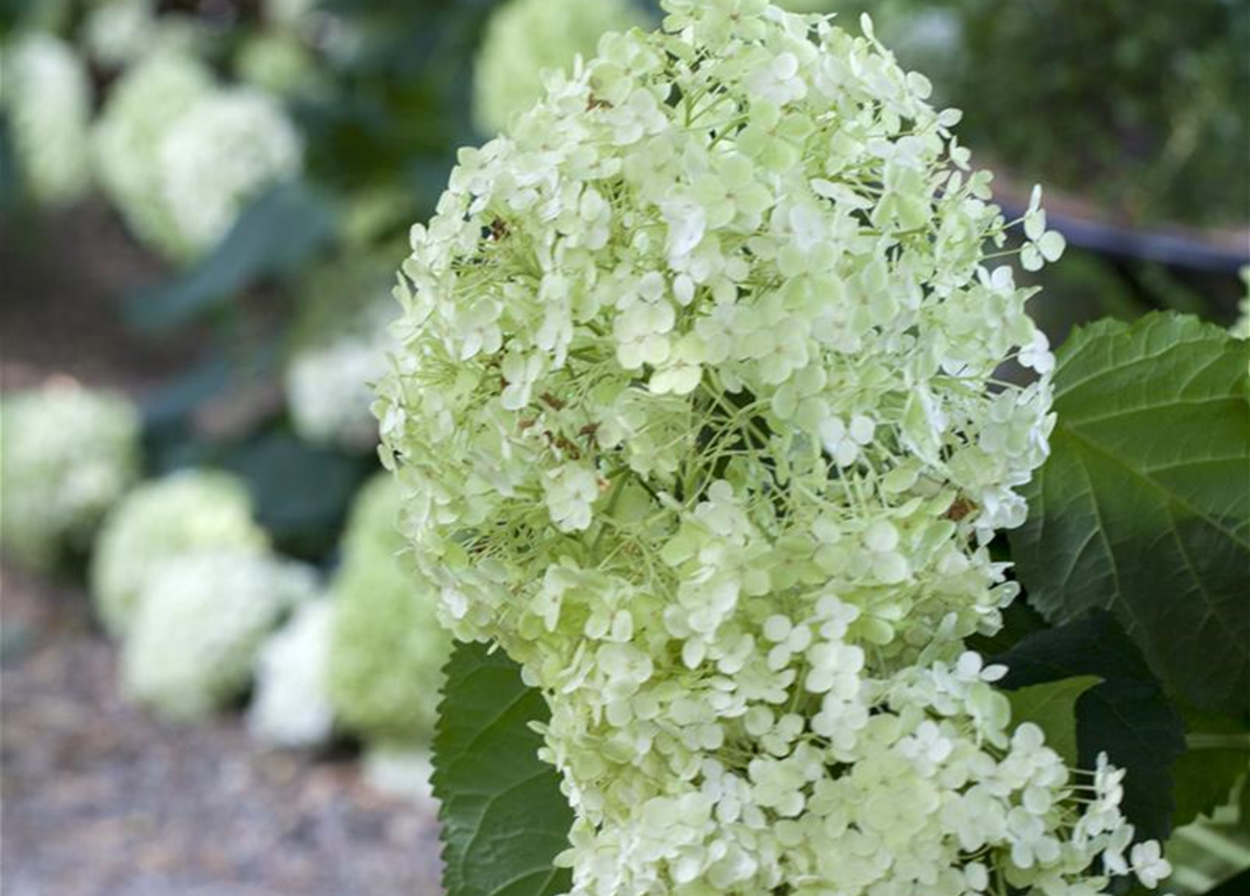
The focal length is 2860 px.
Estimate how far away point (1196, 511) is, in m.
0.825
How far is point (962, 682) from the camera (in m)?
0.710
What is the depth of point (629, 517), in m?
0.740
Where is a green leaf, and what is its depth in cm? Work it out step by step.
Location: (1109, 710)
Edges: (1056, 629), (1170, 828)
Size in the image = √((1170 - 1056)² + (828 - 629)²) = 229 px
Physical size ≈ 6.2 cm
Distance from the camera = focal length · physical size / size in the image = 2860 · 6.2 / 229 = 77.4 cm
